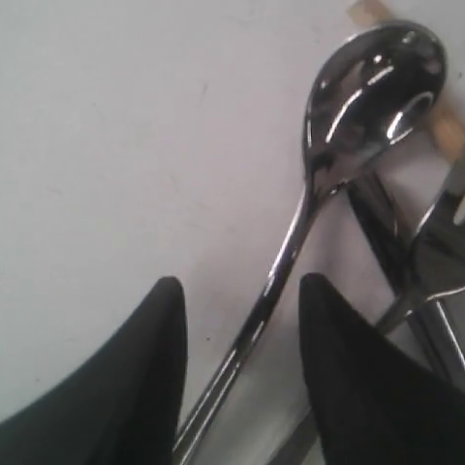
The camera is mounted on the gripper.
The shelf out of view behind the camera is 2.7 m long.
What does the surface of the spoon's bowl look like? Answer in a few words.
Smooth and shiny with bright reflections
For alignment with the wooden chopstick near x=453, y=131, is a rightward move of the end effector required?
Yes.
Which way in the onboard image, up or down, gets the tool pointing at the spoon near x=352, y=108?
Up.
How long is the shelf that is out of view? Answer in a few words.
2.7 m
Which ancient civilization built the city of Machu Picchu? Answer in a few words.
The Inca
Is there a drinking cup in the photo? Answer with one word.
No
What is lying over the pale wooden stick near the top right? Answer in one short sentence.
The bowl of the spoon is lying over the pale wooden stick.
